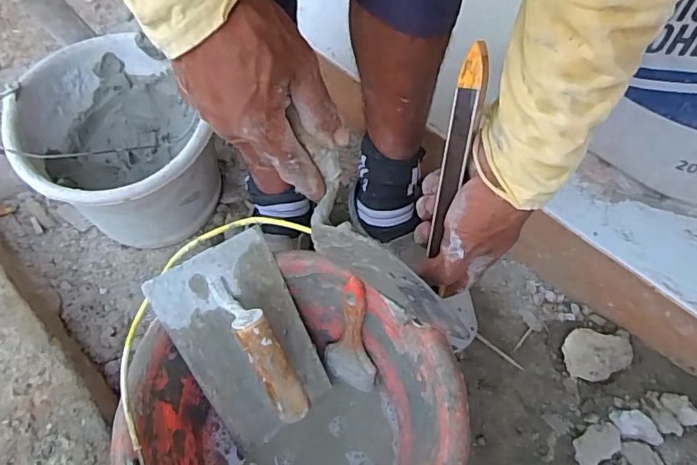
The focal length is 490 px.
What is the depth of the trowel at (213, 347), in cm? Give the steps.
Edges: (200, 252), (293, 422)
Real size parallel to the image plane ≈ 18.2 cm
Apparent size = sqrt((293 - 200)^2 + (422 - 252)^2) = 194 px
Distance from the camera = focal length * real size / apparent size = 490 * 18.2 / 194 = 46.0 cm
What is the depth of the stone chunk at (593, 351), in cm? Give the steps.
Edges: (562, 353), (633, 353)
Real size parallel to the image plane ≈ 8.7 cm
Apparent size = 633 - 562 = 71 px
Distance from the camera = focal length * real size / apparent size = 490 * 8.7 / 71 = 60.0 cm
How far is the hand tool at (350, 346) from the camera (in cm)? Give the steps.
Edges: (349, 276), (365, 391)
Real size parallel to the image plane ≈ 12.2 cm
Apparent size = sqrt((365 - 349)^2 + (391 - 276)^2) = 116 px
Distance from the camera = focal length * real size / apparent size = 490 * 12.2 / 116 = 51.5 cm
